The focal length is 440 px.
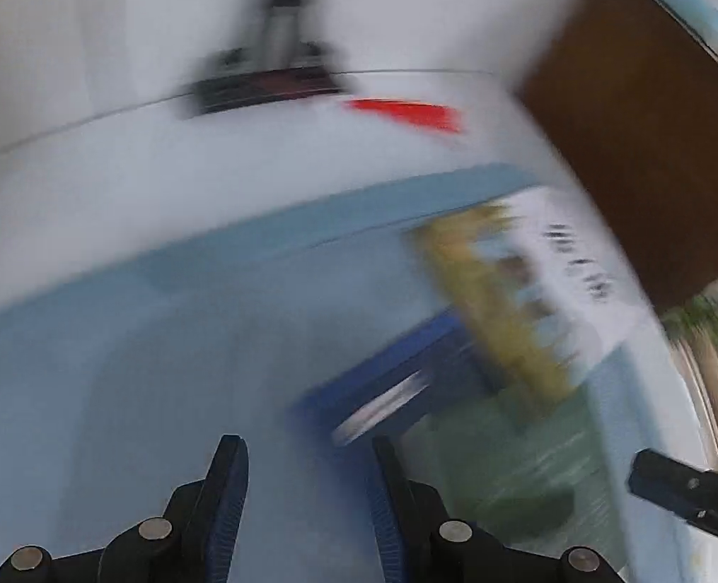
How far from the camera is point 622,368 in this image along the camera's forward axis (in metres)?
0.306

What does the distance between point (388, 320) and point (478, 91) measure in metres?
0.305

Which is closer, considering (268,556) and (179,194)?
(268,556)

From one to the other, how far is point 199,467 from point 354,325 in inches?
4.63

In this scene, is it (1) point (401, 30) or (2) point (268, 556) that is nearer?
(2) point (268, 556)

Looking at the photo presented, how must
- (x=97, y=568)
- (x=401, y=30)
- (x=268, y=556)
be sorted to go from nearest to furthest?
1. (x=97, y=568)
2. (x=268, y=556)
3. (x=401, y=30)

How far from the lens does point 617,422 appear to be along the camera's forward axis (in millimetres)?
281

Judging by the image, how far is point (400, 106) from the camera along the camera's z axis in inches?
14.39

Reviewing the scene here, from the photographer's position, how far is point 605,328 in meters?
0.316

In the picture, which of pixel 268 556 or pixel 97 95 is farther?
pixel 97 95

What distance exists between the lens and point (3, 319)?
0.193 m

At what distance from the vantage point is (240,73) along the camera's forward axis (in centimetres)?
31.2

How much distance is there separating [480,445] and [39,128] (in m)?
0.393

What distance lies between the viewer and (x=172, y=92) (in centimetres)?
30.8

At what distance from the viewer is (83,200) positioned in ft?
0.801

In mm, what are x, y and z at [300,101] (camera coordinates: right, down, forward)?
(-44, -159, 337)

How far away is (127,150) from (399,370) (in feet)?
0.791

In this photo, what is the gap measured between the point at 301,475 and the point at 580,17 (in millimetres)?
562

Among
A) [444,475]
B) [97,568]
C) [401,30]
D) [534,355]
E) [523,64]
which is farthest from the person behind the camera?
[523,64]

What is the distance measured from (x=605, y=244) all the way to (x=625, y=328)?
8.5 cm

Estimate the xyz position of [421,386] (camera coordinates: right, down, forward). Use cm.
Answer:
(3.7, 5.4, 24.7)

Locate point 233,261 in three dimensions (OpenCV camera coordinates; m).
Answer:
(-0.074, -0.018, 0.251)

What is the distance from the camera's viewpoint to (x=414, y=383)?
9.73 inches
